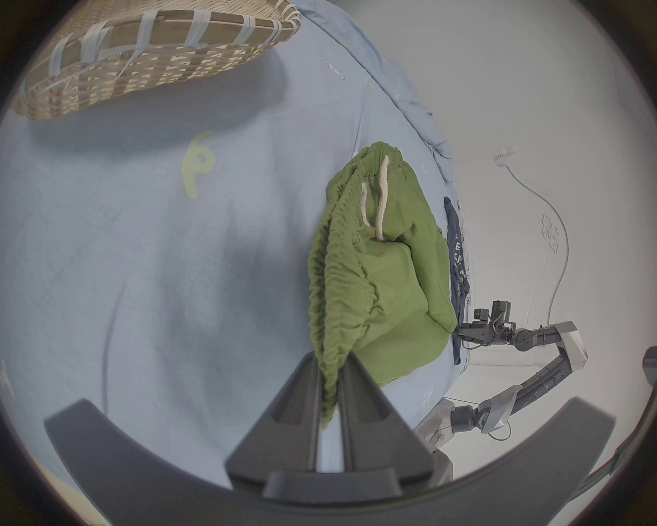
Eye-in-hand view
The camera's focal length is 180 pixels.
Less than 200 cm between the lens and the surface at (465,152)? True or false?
true
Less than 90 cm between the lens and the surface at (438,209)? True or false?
true
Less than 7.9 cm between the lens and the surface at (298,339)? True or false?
false
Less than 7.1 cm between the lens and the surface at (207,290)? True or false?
false
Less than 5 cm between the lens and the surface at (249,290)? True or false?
false
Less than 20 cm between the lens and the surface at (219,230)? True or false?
true
